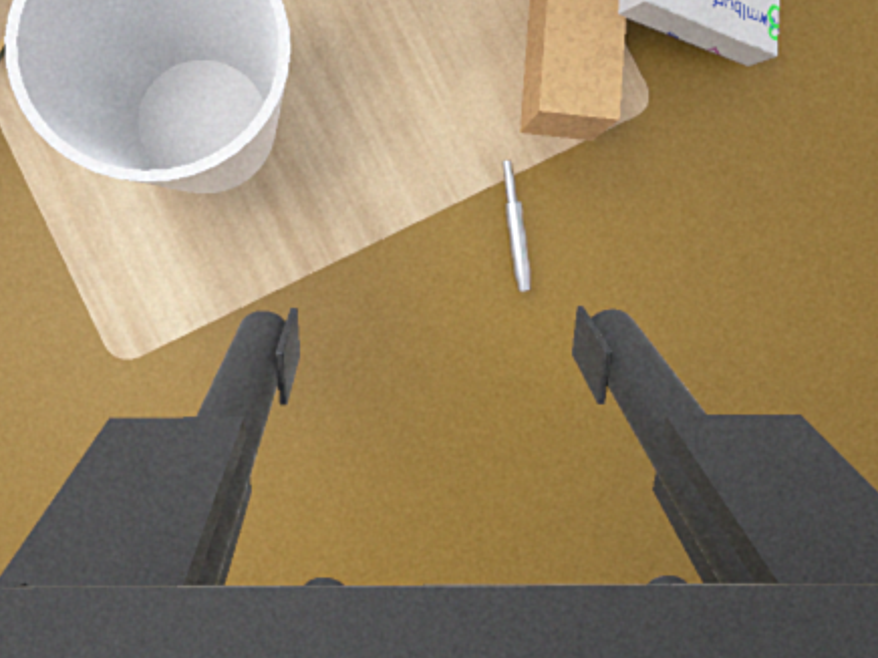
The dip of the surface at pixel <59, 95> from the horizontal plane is 81 degrees.
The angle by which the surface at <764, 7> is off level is 23 degrees.
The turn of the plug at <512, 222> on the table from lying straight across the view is 83 degrees.
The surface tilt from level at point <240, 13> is 80 degrees.
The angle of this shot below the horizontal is 82 degrees.
